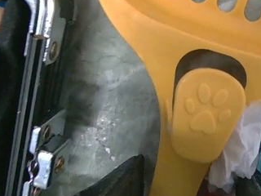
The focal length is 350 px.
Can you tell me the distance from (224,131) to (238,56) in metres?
0.024

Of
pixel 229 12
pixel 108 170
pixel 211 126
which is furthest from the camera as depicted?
pixel 108 170

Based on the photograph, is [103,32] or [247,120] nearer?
[247,120]

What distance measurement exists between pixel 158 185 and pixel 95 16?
68mm

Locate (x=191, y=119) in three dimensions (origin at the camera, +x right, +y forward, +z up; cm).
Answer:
(1.8, 10.4, -0.6)

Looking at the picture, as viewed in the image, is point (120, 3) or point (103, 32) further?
point (103, 32)

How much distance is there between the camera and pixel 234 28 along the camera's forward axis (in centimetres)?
12.9

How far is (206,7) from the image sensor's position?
131 mm

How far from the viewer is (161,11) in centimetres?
12.2

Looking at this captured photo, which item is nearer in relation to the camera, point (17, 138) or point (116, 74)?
point (17, 138)

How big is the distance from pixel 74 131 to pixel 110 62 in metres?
0.033

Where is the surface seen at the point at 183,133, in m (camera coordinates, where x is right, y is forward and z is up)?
(0.016, 0.107, -0.011)

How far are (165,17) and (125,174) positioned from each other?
0.179 feet

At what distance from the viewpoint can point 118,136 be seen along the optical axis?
0.500ft

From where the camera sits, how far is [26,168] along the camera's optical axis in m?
0.119

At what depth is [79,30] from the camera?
0.143 meters

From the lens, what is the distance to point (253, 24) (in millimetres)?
131

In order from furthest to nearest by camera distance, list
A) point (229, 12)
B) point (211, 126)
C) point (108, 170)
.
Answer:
point (108, 170), point (229, 12), point (211, 126)

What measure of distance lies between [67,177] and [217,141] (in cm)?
7.9

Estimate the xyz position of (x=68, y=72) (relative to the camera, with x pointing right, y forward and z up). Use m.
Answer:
(-0.024, 0.148, 0.010)

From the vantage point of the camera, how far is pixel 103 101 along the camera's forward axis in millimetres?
149

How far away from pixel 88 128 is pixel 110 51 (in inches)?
1.34

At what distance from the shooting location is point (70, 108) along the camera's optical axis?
0.498ft
